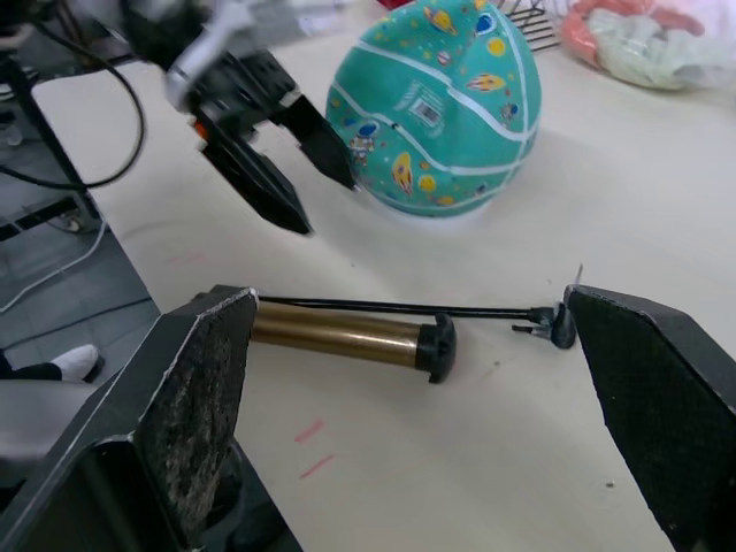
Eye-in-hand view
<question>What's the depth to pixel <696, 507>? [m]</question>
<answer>About 0.064 meters.</answer>
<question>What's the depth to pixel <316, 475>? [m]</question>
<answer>About 0.247 meters.</answer>
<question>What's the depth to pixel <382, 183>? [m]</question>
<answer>About 0.342 meters.</answer>
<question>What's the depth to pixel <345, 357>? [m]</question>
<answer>About 0.298 meters.</answer>
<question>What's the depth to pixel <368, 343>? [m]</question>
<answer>About 0.278 meters.</answer>
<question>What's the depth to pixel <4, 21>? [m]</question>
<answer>About 0.272 meters.</answer>
